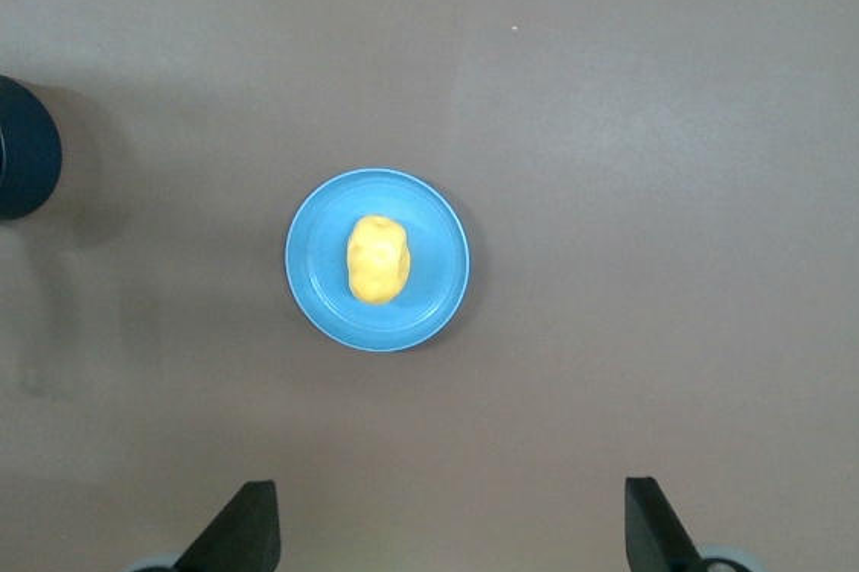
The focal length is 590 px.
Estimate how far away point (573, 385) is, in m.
0.67
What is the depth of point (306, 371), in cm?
68.5
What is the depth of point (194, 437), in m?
0.70
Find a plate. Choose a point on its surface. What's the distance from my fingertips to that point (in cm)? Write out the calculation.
Where the fingertips would meet: pixel (452, 489), depth: about 16.4 cm
Plate: pixel (401, 324), depth: about 65.7 cm
Forward = object depth - fingertip depth = 65.7 - 16.4 = 49.3 cm
Right of the fingertips: about -8.9 cm
Down from the fingertips: about -0.4 cm
Straight-line distance = sqrt(forward^2 + right^2 + down^2) = sqrt(49.3^2 + (-8.9)^2 + (-0.4)^2) = 50.1 cm
